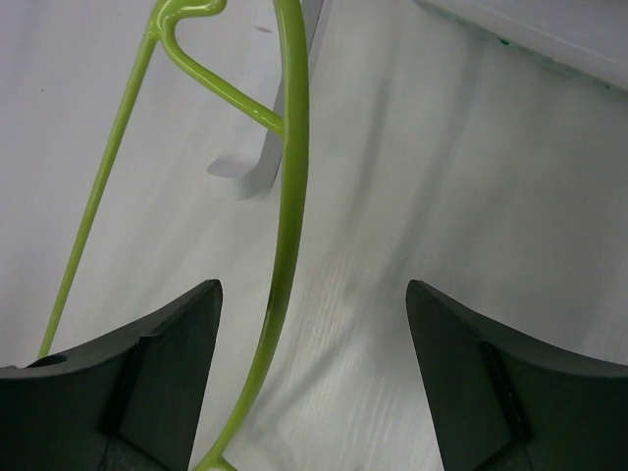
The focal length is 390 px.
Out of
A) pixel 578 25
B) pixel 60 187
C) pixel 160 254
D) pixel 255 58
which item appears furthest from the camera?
pixel 60 187

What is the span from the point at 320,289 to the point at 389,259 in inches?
1.59

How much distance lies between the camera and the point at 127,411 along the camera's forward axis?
0.076m

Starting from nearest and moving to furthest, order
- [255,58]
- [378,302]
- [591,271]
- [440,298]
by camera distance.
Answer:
[440,298] < [591,271] < [378,302] < [255,58]

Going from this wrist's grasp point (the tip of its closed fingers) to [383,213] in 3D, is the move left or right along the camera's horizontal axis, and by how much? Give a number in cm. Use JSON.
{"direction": "right", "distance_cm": 3.5}

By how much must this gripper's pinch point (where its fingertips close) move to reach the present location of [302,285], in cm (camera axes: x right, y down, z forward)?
(-0.6, 0.5, 6.1)

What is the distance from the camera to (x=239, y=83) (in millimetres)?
220

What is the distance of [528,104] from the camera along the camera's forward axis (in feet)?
0.558

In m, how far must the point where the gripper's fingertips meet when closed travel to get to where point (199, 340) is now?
0.047

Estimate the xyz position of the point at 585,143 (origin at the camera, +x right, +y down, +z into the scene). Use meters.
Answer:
(0.112, -0.040, 0.159)

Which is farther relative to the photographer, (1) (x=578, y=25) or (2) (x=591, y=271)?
(2) (x=591, y=271)

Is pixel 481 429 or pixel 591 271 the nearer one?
pixel 481 429

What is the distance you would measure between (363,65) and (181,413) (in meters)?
0.186

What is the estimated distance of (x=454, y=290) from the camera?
17.6 centimetres

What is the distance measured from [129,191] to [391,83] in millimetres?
198

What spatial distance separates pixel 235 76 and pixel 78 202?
16.8cm

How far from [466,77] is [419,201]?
64mm

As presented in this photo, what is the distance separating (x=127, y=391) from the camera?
3.01 inches

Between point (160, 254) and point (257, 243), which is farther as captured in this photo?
point (160, 254)

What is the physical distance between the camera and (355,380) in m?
0.192

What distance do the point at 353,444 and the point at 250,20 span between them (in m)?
0.256

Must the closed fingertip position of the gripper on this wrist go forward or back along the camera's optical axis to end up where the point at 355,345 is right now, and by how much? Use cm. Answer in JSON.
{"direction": "forward", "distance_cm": 4.4}

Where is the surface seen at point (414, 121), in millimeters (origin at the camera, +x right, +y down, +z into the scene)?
(48, -59, 192)

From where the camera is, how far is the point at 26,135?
1.136ft

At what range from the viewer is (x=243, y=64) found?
0.799 ft

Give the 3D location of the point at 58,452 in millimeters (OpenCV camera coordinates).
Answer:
(-41, 34, 60)

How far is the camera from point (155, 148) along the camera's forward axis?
27.1 cm
